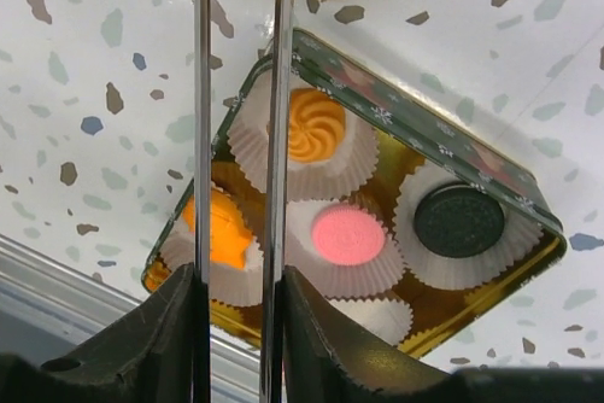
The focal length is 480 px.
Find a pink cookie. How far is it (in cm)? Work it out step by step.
Pixel: (347, 235)
Edge pixels: (315, 222), (380, 251)
Apparent size = sqrt((380 - 315)^2 + (251 - 222)^2) = 71 px
Actual size: about 4.4 cm
Depth = focal length * actual size / apparent size = 480 * 4.4 / 71 = 29.7 cm
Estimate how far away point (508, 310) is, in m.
0.317
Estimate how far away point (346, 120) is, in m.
0.245
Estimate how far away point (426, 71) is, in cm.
23.8
